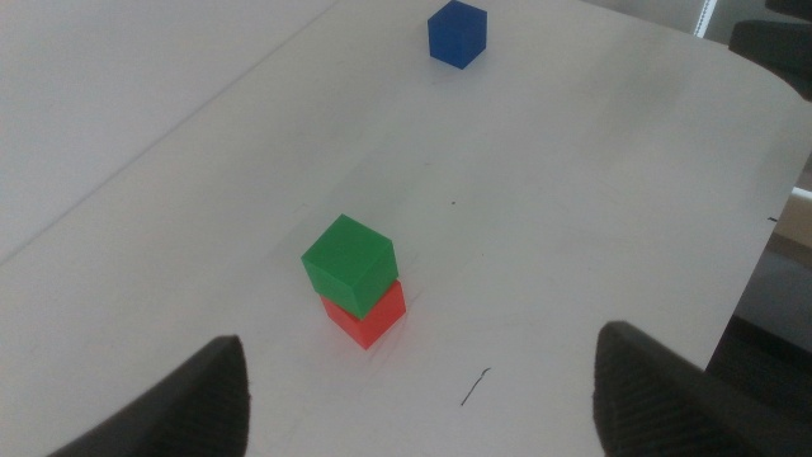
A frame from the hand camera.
Input: In a camera frame with z pointing forward, is the z-offset from the blue cube at pixel 458,24 to the green cube at pixel 348,260 positive or negative?
Output: negative
Input: With one ping from a sonar on the camera, would it pick up the echo off the green cube at pixel 348,260 before the one off the blue cube at pixel 458,24?
Output: yes
